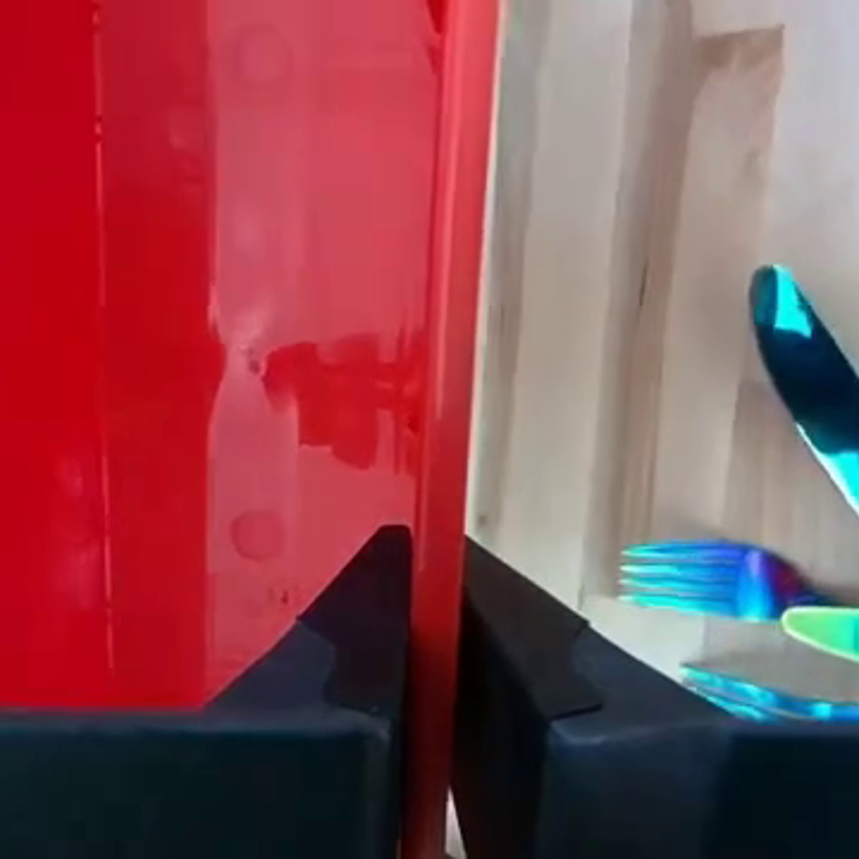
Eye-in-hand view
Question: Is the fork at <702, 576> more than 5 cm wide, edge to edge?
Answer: nope

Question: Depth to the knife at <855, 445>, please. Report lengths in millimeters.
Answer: 217 mm

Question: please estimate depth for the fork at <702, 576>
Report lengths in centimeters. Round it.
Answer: 25 cm

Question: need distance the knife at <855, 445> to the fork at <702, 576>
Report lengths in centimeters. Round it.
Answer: 6 cm

